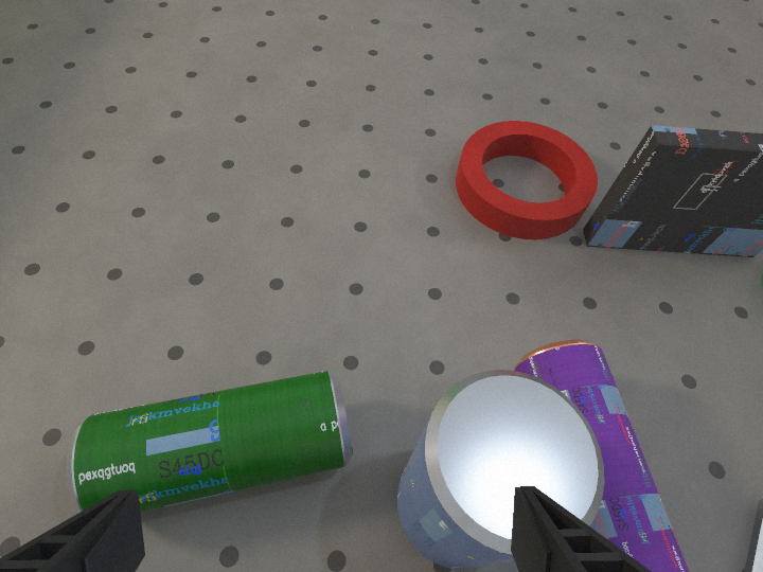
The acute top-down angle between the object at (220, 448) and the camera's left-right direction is 13 deg.
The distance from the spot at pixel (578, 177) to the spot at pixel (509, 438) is 0.277 meters.
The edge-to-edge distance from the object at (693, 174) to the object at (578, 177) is 0.007 meters.
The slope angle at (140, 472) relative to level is 32 deg.
